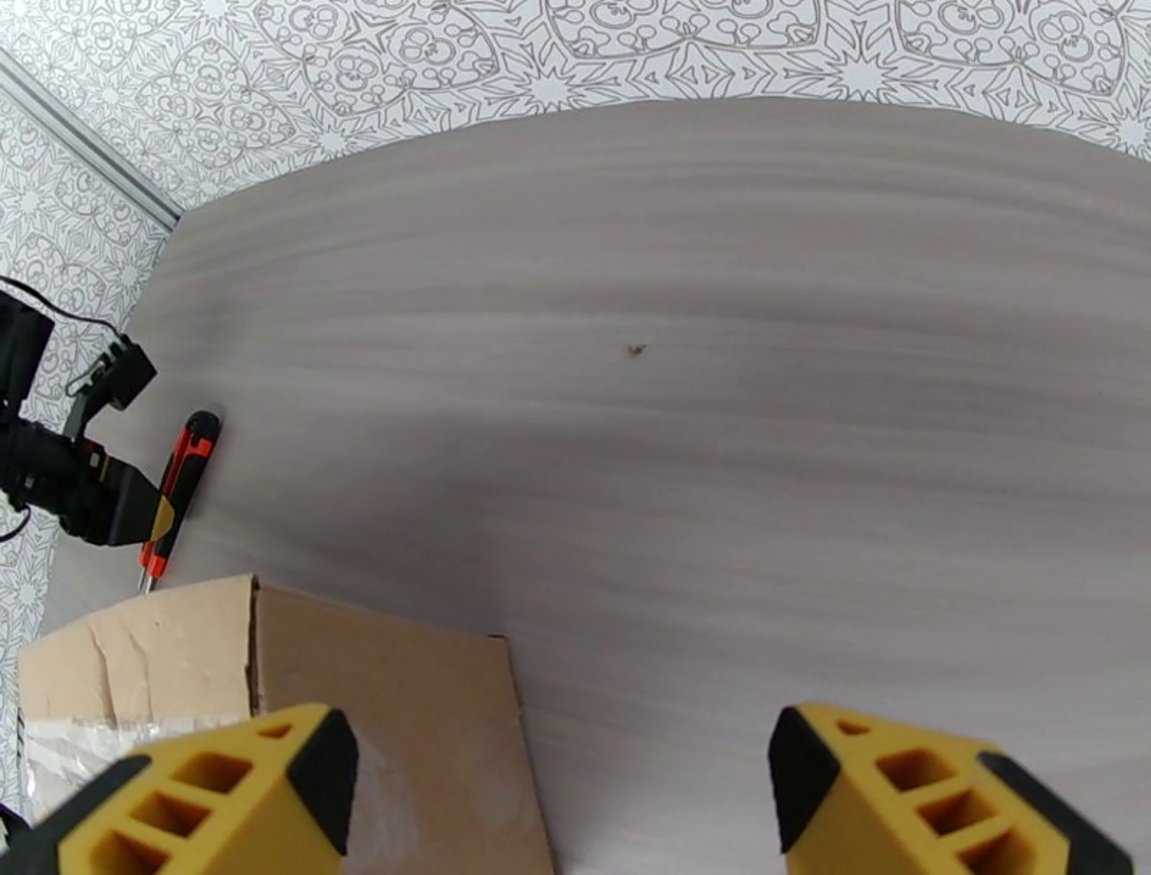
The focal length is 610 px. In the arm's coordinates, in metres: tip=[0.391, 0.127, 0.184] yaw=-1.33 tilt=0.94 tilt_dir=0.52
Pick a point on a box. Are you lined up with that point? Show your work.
Box: at (166, 664)
Going straight down, the gripper lands at: (717, 702)
Error right in the picture ≈ -0.137 m
Error up in the picture ≈ 0.005 m
Picture right, in the arm's axes = (cos(yaw), sin(yaw)) = (cos(-1.33), sin(-1.33)) = (0.238, -0.971)
Picture up, in the arm's axes = (-sin(yaw), cos(yaw)) = (0.971, 0.238)
Move = error right × picture right + error up × picture up = -0.137 × (0.238, -0.971) + 0.005 × (0.971, 0.238) = (-0.028, 0.134) m
Goal = tip + move = (0.391, 0.127) + (-0.028, 0.134) = (0.363, 0.261) m
Distance to move = √((-0.028)² + 0.134²) = 0.137 m
Lined up (within 0.02 m)? 0.137 ≥ 0.02, so no
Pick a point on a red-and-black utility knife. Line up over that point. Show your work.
Red-and-black utility knife: at (186, 467)
Going straight down, the gripper lands at: (717, 702)
Error right in the picture ≈ -0.377 m
Error up in the picture ≈ 0.153 m
Picture right, in the arm's axes = (cos(yaw), sin(yaw)) = (cos(-1.33), sin(-1.33)) = (0.238, -0.971)
Picture up, in the arm's axes = (-sin(yaw), cos(yaw)) = (0.971, 0.238)
Move = error right × picture right + error up × picture up = -0.377 × (0.238, -0.971) + 0.153 × (0.971, 0.238) = (0.059, 0.402) m
Goal = tip + move = (0.391, 0.127) + (0.059, 0.402) = (0.450, 0.529) m
Distance to move = √(0.059² + 0.402²) = 0.406 m
Already lined up (within 0.02 m)? 0.406 ≥ 0.02, so no
